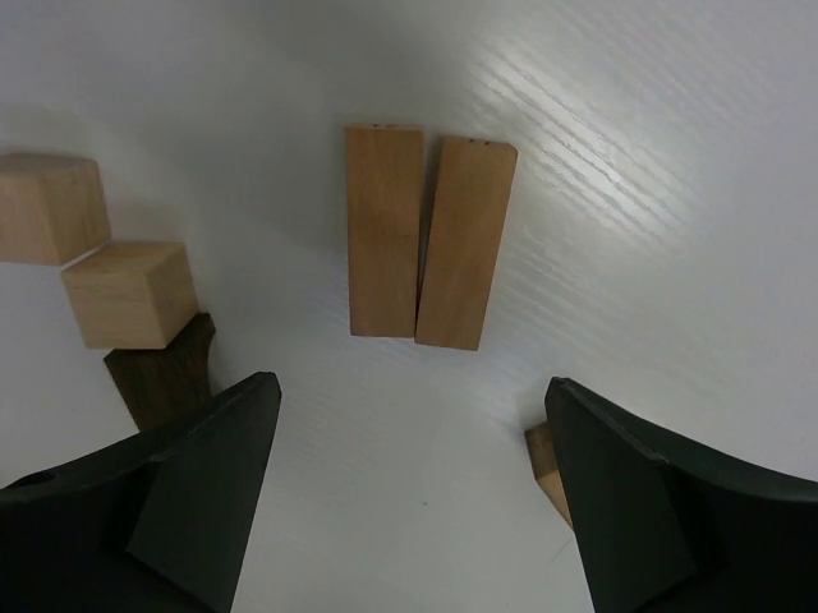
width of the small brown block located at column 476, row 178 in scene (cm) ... 2.3
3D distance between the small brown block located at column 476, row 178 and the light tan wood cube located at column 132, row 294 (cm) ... 12.1
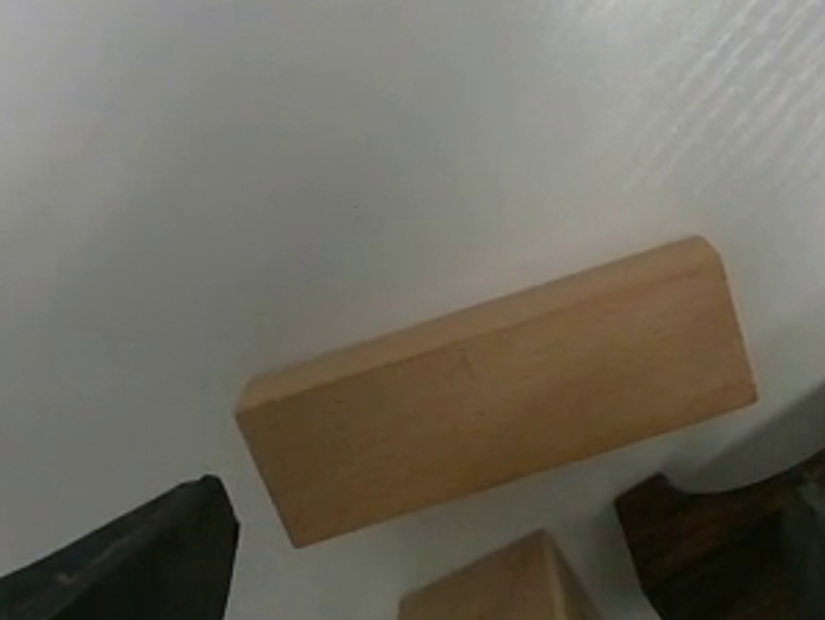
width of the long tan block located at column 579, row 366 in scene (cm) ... 2.6
